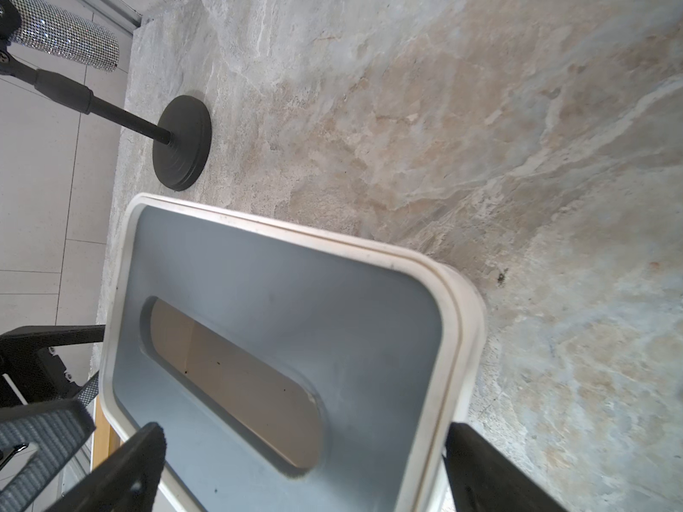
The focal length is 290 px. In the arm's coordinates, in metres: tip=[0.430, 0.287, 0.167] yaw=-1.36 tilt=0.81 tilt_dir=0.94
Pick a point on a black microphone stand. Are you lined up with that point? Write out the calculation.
Black microphone stand: pixel (182, 132)
Where the gripper would land if it went straight down: (420, 362)
Gap right in the picture ~ -0.287 m
Gap up in the picture ~ 0.251 m
Picture right, in the arm's axes = (cos(yaw), sin(yaw)) = (cos(-1.36), sin(-1.36)) = (0.209, -0.978)
Picture up, in the arm's axes = (-sin(yaw), cos(yaw)) = (0.978, 0.209)
Move = gap right * picture right + gap up * picture up = -0.287 * (0.209, -0.978) + 0.251 * (0.978, 0.209) = (0.185, 0.333) m
Target = tip + move = (0.430, 0.287) + (0.185, 0.333) = (0.615, 0.620) m
Distance to move = sqrt(0.185**2 + 0.333**2) = 0.381 m
Lined up (within 0.02 m)? 0.381 >= 0.02, so no
